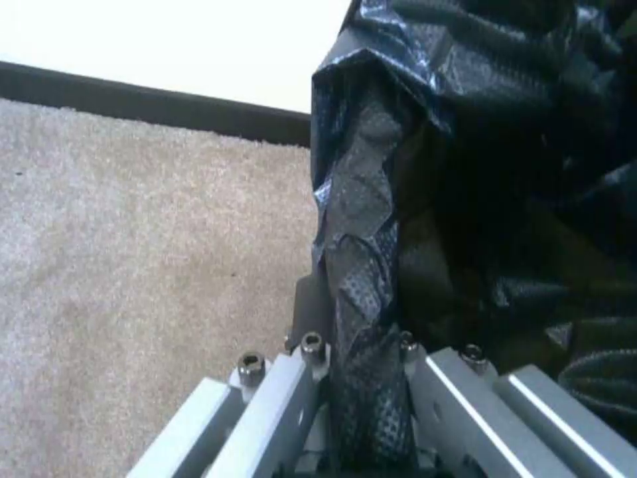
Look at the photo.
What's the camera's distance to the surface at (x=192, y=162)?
approximately 527 mm

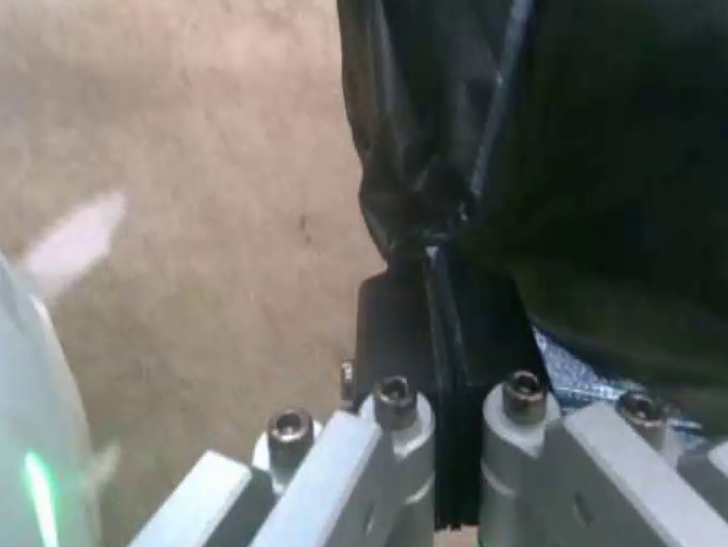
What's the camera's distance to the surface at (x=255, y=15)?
approximately 649 mm

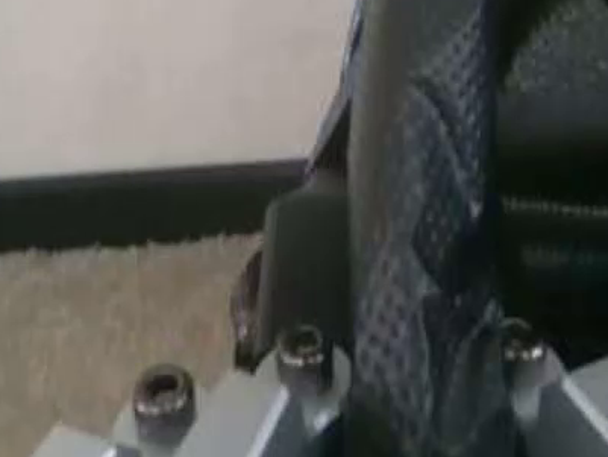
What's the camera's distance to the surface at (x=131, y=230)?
approximately 590 mm

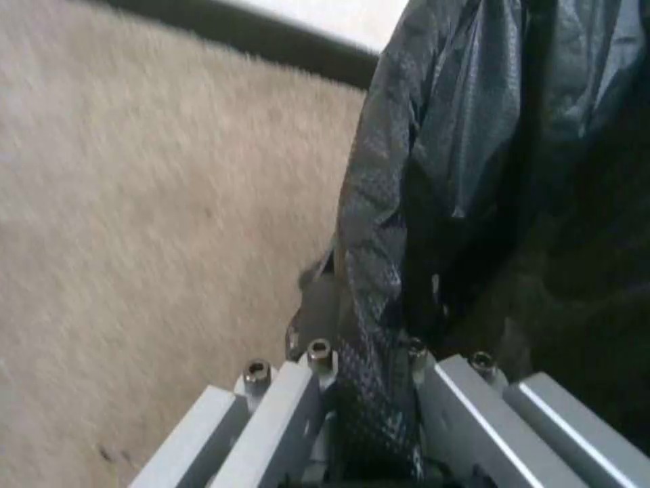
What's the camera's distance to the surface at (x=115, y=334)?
approximately 325 mm

